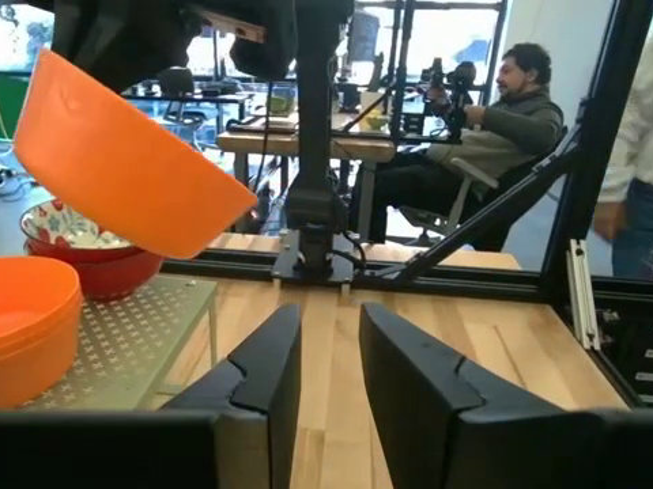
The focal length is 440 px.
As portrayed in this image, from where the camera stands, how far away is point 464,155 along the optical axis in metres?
2.06

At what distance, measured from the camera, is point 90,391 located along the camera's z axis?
27.1 centimetres

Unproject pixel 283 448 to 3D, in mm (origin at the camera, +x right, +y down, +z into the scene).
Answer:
(-7, 34, 73)

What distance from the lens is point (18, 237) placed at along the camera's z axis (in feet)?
8.99

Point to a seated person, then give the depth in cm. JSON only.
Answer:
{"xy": [494, 124], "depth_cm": 191.3}

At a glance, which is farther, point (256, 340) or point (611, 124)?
point (611, 124)

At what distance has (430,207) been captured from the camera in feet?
7.45

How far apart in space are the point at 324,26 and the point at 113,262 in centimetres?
37.2

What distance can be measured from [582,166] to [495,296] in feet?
0.72

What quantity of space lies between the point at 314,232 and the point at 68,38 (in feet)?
1.59

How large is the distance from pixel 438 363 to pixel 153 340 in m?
0.30

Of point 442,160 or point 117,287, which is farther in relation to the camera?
point 442,160

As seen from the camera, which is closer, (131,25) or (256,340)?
(256,340)

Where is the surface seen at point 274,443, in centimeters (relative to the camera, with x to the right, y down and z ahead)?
(-0.8, 2.8, 6.2)

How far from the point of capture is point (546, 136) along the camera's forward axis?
1.85m

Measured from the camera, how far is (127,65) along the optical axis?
0.761ft

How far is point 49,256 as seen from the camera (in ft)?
1.03

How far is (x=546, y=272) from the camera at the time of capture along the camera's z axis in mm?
680
